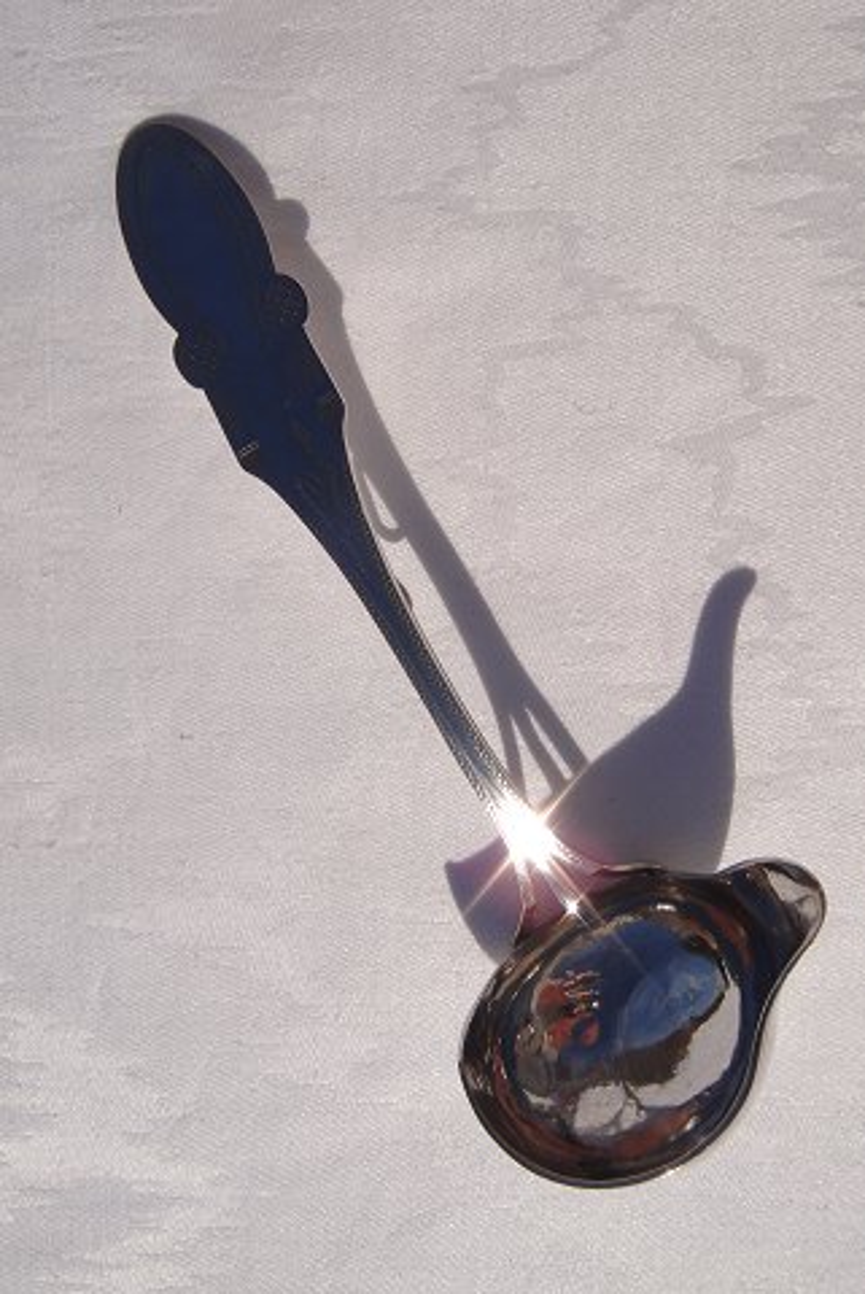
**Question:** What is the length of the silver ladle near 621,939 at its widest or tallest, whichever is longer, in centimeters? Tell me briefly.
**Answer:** around 17 cm

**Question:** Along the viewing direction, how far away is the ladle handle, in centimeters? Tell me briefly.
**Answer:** Looks like 32 cm.

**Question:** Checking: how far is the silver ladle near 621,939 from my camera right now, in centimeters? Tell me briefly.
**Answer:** 33 cm.

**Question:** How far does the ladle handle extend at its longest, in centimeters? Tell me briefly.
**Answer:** Estimated 11 cm.

